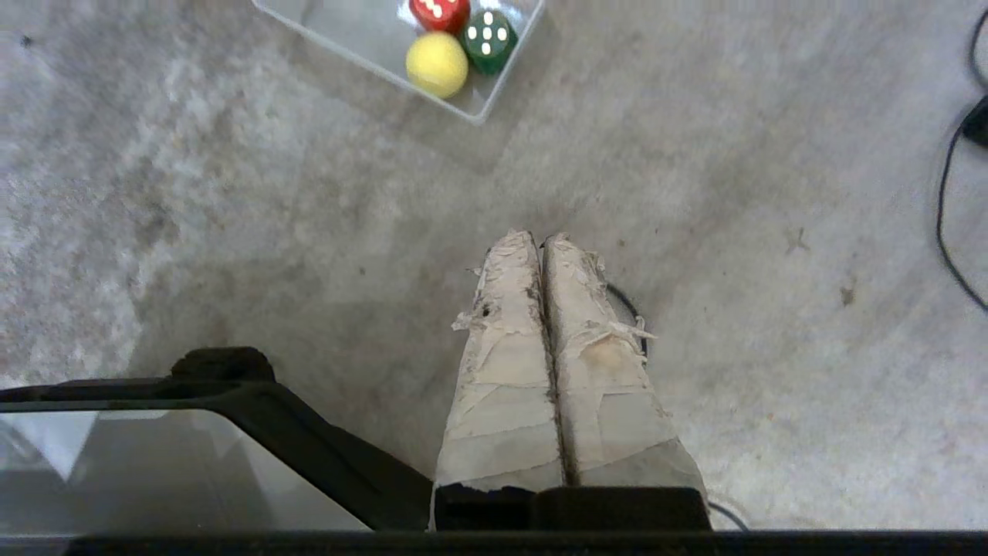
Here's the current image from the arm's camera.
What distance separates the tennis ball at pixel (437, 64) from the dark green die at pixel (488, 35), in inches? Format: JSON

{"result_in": 2.4}

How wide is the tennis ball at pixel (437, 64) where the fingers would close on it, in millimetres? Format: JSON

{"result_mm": 63}

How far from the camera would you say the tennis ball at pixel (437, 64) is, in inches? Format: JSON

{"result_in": 19.7}

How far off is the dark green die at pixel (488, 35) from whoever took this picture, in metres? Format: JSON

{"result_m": 0.506}

